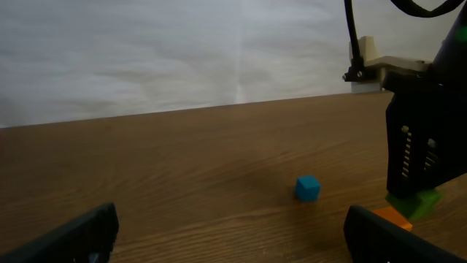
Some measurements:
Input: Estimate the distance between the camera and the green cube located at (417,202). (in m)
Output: That's 0.193 meters.
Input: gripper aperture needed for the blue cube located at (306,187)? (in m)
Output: 0.036 meters wide.
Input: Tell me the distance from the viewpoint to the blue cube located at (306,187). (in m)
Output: Somewhere near 0.346 meters.
